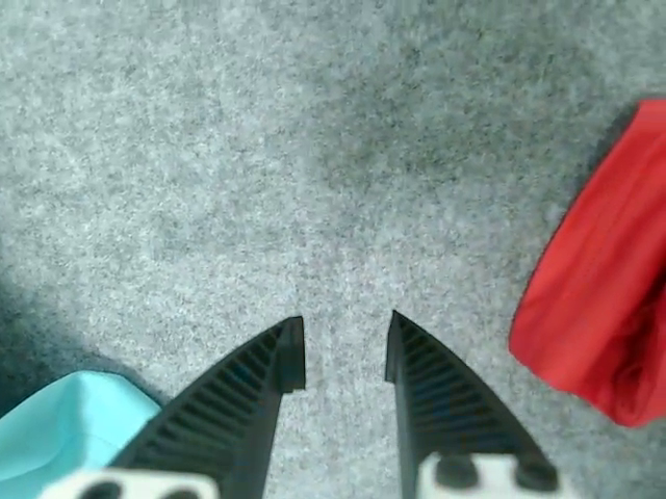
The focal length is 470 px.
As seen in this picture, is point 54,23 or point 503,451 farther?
point 54,23

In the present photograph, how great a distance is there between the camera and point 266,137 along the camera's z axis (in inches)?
6.96

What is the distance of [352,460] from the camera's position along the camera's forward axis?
208 millimetres

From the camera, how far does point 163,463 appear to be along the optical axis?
0.08 meters

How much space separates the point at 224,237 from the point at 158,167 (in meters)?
0.04

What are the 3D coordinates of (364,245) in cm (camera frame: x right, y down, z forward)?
(1.3, -0.2, 18.4)

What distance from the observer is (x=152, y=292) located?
0.20 meters

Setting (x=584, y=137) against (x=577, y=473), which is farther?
(x=577, y=473)

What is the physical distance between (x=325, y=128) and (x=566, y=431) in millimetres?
161

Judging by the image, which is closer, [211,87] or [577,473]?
[211,87]

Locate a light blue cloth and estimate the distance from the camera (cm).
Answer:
[61, 426], 19.9 cm

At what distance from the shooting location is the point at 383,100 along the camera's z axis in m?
0.17

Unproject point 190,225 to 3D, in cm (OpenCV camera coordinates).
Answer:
(-5.6, -1.0, 18.7)

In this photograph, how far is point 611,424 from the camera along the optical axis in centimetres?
19.7

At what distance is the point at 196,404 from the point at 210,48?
13.0cm

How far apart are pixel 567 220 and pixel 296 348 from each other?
11.7cm

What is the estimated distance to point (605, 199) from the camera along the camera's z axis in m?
0.17

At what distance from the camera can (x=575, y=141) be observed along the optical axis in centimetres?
17.1
